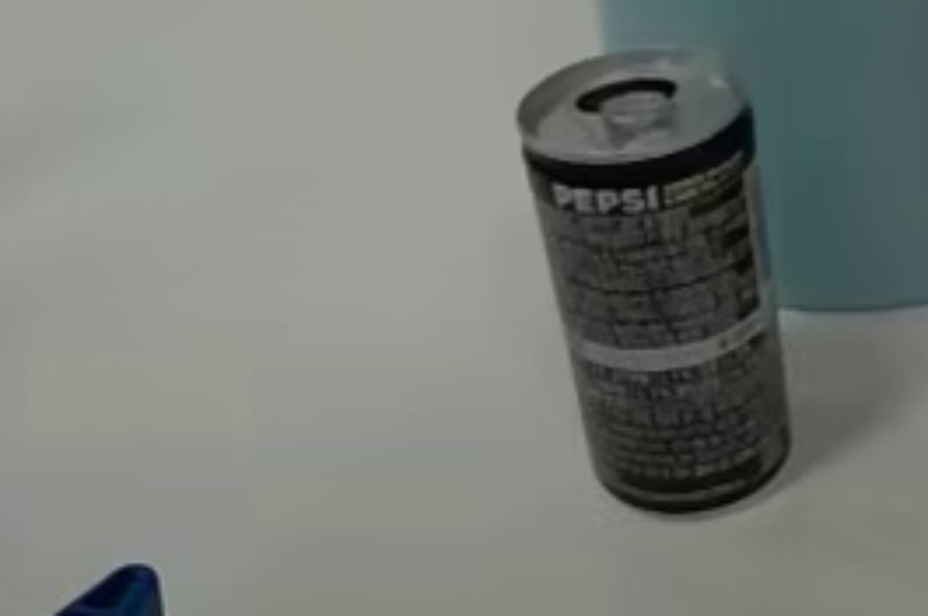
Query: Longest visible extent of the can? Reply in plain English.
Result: The maximum extent of the can is roughly 4.3 inches.
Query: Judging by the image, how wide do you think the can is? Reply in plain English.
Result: For the can, the width is 1.9 inches.
